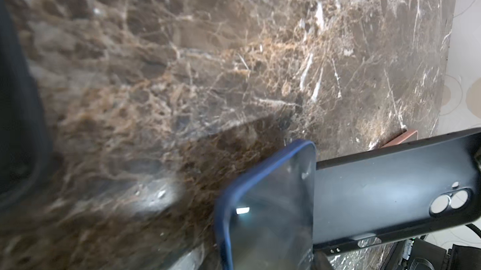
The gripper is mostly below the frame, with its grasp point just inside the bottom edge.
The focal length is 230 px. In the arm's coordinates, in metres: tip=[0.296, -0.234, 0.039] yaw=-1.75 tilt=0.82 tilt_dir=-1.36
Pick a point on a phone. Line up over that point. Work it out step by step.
Phone: at (269, 233)
Where the gripper would land: (245, 256)
Gap right in the image ≈ 0.016 m
Gap up in the image ≈ 0.004 m
Image right, in the arm's axes = (cos(yaw), sin(yaw)) = (cos(-1.75), sin(-1.75)) = (-0.178, -0.984)
Image up, in the arm's axes = (-sin(yaw), cos(yaw)) = (0.984, -0.178)
Move = gap right × image right + gap up × image up = 0.016 × (-0.178, -0.984) + 0.004 × (0.984, -0.178) = (0.001, -0.016) m
Goal = tip + move = (0.296, -0.234) + (0.001, -0.016) = (0.297, -0.250) m
Length of the move = √(0.001² + (-0.016)²) = 0.016 m
Lined up before the move (within 0.02 m)? 0.016 < 0.02, so yes
